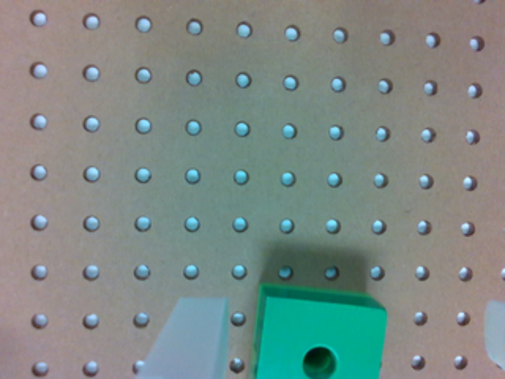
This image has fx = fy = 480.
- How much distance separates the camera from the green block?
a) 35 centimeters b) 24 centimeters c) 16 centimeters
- b) 24 centimeters
